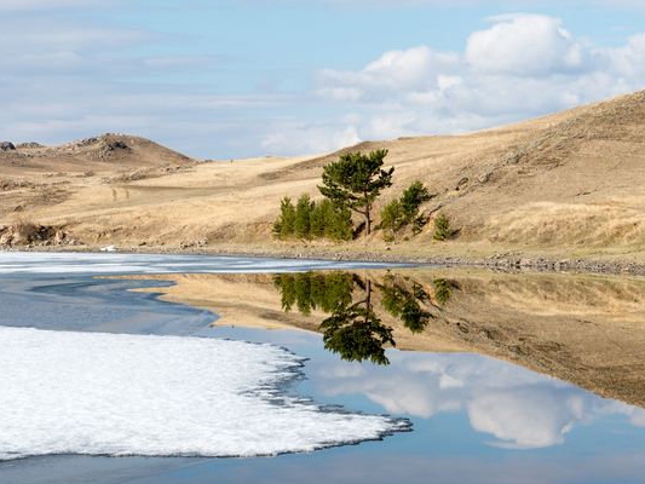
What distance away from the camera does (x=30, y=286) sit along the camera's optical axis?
4394cm

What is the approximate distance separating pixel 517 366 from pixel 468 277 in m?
29.3

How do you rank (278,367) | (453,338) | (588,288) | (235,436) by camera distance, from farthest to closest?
(588,288) > (453,338) > (278,367) > (235,436)

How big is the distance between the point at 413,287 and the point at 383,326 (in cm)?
1528

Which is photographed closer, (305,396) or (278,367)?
(305,396)

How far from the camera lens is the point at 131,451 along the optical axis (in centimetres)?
1232

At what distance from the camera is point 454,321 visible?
27.5 meters

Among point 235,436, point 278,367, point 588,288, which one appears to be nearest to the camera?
point 235,436

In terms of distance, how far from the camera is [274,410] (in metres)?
14.9

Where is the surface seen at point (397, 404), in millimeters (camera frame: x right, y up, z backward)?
(1565, -3395, -15450)

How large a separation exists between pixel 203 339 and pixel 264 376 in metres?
5.97

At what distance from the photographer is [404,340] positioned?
76.8ft

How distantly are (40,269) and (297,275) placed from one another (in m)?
22.6

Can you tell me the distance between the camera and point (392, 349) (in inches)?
862

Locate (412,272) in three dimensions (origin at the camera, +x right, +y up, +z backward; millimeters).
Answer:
(6431, -2218, -53302)

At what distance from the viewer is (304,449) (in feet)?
40.9

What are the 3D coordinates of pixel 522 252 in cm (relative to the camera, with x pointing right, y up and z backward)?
(1734, -89, -6407)

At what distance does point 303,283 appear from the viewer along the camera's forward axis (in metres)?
44.1

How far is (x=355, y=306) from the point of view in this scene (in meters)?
32.5

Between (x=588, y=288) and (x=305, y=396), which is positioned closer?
(x=305, y=396)

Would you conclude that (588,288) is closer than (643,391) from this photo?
No

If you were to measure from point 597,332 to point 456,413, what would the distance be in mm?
11613

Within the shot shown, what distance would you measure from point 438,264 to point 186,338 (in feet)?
139
